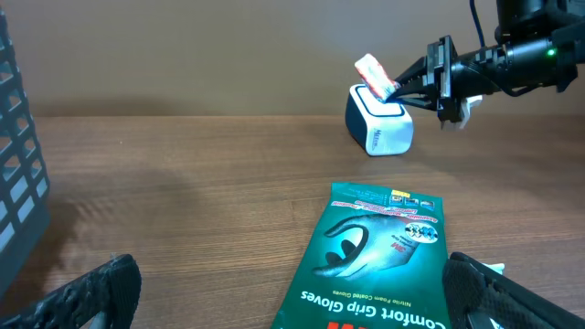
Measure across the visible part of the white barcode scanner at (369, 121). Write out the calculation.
Physical span ≈ 12.6 cm
Edge pixels: (346, 109), (411, 143)
Span in the image = √((411 − 346)² + (143 − 109)²) = 73 px
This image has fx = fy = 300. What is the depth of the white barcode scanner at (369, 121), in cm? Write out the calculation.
Depth = focal length × physical span / span in the image = 300 × 12.6 / 73 = 51.8 cm
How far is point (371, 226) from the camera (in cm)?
31.6
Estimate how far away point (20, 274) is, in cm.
26.5
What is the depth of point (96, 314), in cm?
7.4
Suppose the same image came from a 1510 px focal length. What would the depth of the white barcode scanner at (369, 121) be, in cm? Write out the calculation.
Depth = focal length × physical span / span in the image = 1510 × 12.6 / 73 = 260.6 cm
